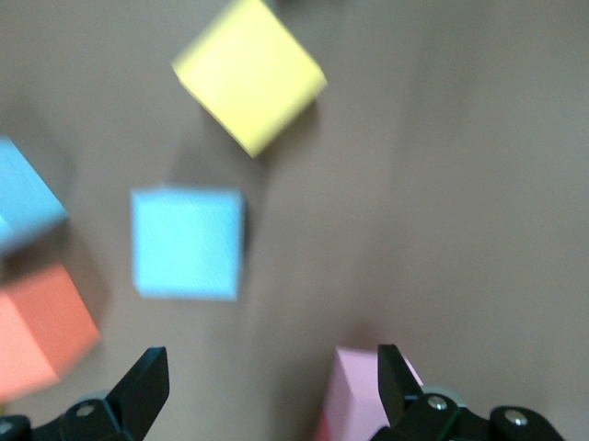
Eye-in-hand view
Which is the farther of the orange block at 48,328 and the blue block at 187,229 from the gripper's fingertips?
(1) the orange block
(2) the blue block
Answer:
1
Which vertical direction in the frame gets the orange block at 48,328 over to the yellow block at 246,69?
(1) down
(2) up
Answer:
2
Taking the orange block at 48,328 as the fixed target, in which direction, right or left, must the yellow block at 246,69 travel within the frame?
(1) right
(2) left
Answer:
2
